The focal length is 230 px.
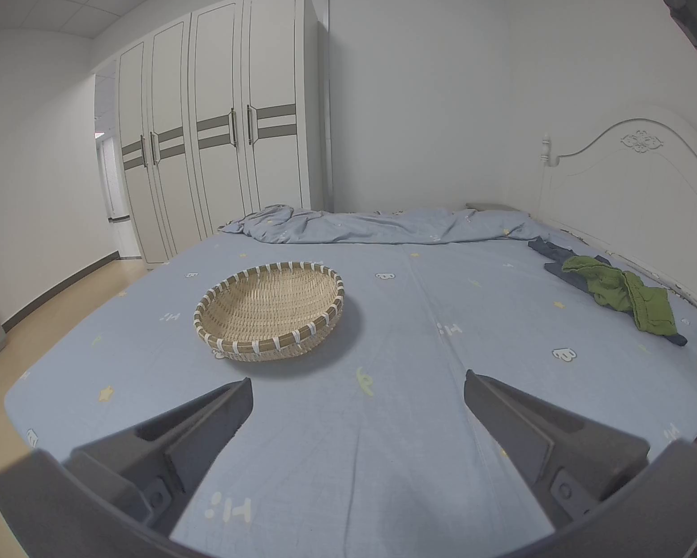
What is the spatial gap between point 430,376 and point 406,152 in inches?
69.90

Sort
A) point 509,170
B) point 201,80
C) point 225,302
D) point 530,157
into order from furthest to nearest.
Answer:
1. point 509,170
2. point 530,157
3. point 201,80
4. point 225,302

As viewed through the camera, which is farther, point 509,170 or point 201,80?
point 509,170

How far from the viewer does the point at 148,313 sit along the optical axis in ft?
1.579

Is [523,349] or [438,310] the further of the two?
[438,310]

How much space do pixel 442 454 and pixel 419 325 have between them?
0.807 feet

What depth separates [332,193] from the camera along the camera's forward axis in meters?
1.828

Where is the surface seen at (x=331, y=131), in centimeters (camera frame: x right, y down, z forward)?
(-13.9, -113.4, 159.8)

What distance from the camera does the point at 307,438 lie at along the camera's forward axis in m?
0.248

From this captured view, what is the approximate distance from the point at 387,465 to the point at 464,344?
24.7 centimetres

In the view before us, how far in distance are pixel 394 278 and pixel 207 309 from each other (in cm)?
44.6

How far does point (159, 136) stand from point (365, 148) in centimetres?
153.6

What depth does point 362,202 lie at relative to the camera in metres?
1.851

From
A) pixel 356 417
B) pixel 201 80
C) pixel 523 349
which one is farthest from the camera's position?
pixel 201 80

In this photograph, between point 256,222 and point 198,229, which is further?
point 198,229

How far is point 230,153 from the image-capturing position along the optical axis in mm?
1242

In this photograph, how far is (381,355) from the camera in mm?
373

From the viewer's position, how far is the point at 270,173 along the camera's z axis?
1303 mm

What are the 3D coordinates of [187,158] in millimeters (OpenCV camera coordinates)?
(-1085, -785, 1254)

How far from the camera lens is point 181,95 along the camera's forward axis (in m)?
1.052

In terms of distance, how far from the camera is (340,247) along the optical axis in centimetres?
84.8

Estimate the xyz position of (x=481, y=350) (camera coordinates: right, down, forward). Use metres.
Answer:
(0.229, 0.127, 0.360)

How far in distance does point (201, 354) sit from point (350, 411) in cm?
28.6
